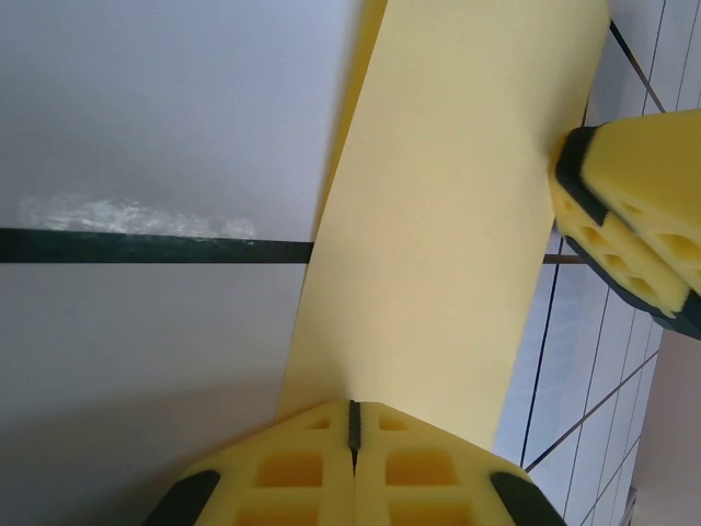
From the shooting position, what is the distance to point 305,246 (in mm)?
79

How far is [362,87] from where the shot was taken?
8.2 centimetres

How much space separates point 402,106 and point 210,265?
5.2 cm

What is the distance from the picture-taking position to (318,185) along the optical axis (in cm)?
7.9

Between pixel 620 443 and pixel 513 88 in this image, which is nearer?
pixel 513 88

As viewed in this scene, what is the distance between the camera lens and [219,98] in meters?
0.063

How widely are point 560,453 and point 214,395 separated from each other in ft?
0.777

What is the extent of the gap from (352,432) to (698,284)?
96 mm

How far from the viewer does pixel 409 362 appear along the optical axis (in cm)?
10.8

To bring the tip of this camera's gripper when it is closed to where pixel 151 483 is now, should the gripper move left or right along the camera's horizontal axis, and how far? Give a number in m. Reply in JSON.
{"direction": "left", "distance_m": 0.031}

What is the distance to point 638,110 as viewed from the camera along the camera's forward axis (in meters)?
0.236

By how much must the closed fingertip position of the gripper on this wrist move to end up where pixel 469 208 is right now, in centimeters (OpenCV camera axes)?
(3.0, -4.9, 2.0)

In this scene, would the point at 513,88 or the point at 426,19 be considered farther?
the point at 513,88

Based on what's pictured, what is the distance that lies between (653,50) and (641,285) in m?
0.178

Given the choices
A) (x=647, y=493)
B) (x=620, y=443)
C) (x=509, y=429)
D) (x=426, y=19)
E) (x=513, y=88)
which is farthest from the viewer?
(x=647, y=493)

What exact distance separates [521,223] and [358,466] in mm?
94

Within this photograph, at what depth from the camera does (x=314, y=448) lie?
0.071 metres

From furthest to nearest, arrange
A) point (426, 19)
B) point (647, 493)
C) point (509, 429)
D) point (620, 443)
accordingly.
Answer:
1. point (647, 493)
2. point (620, 443)
3. point (509, 429)
4. point (426, 19)

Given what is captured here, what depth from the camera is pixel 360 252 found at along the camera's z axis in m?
0.089

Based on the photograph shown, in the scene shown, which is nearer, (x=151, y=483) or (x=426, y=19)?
(x=151, y=483)

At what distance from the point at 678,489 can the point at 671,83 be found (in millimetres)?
504

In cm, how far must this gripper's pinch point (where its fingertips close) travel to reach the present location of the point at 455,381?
4.4

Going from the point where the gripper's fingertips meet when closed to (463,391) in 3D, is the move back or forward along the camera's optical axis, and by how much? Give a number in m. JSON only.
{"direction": "forward", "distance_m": 0.038}

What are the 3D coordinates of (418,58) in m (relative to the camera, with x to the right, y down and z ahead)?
(0.015, -0.044, 0.091)

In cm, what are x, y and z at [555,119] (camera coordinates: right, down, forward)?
(6.4, -4.5, 13.3)

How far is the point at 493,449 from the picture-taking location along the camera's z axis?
0.531 feet

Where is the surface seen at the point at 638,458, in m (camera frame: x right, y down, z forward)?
(0.375, 0.250, 0.556)
